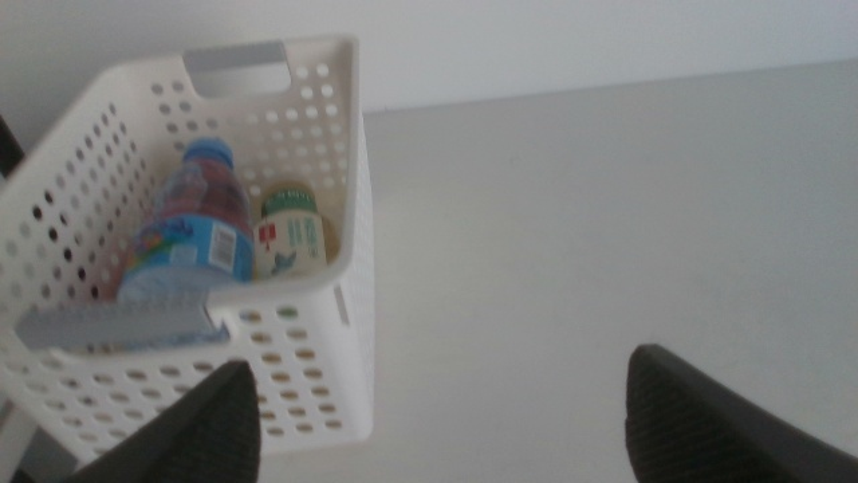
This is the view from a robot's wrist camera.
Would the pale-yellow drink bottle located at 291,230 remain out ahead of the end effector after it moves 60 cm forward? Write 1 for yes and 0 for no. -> 0
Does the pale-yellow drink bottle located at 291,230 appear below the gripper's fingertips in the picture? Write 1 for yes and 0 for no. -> 0
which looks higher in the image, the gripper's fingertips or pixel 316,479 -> the gripper's fingertips
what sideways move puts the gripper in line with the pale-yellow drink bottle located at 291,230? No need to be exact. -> 0.09 m left
